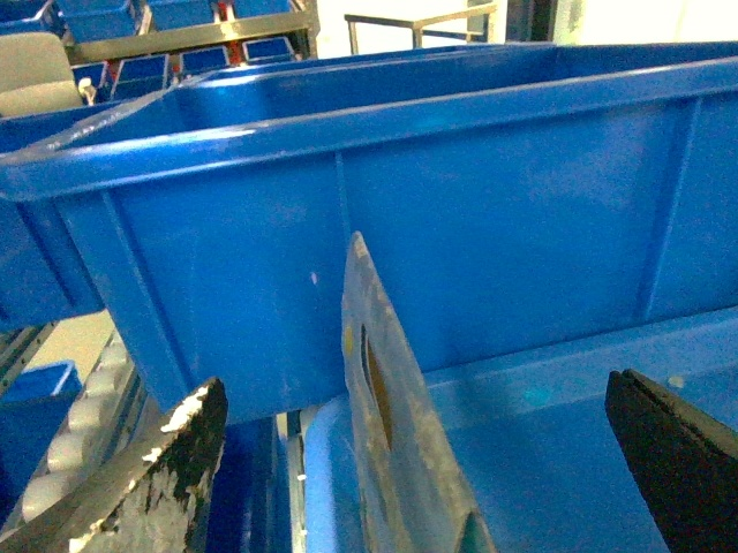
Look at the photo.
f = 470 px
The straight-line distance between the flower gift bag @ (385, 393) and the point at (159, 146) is 0.146 m.
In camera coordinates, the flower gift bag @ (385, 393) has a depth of 0.118 m.
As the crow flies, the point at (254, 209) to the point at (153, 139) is 0.050 m.
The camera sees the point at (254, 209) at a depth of 0.218 m.
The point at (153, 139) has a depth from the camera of 0.195 m.
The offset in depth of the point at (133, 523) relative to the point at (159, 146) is -0.124 m.
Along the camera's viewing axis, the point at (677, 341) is 0.299 m out.
